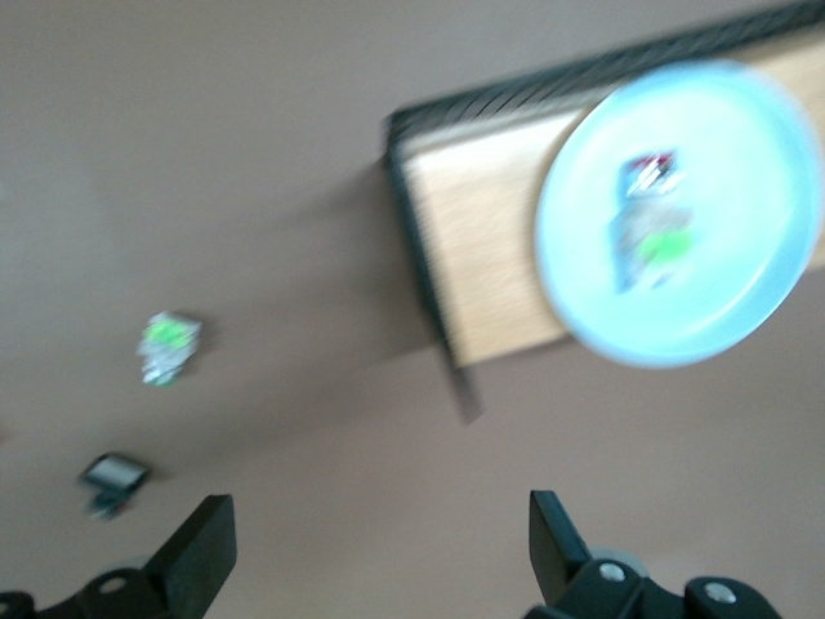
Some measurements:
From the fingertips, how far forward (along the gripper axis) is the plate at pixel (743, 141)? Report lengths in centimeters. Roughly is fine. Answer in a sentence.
Depth-wise, along the approach, the plate at pixel (743, 141) lies in front of the fingers by 17 cm.
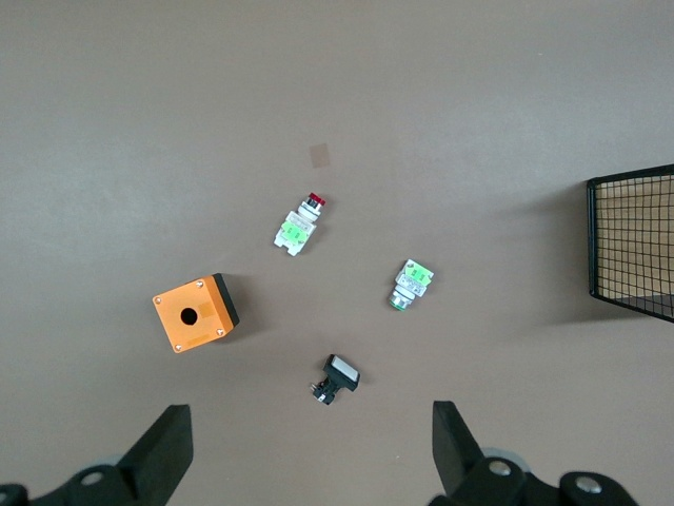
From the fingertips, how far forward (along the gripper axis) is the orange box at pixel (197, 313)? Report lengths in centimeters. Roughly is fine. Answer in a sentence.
Depth-wise, along the approach, the orange box at pixel (197, 313) lies in front of the fingers by 34 cm.
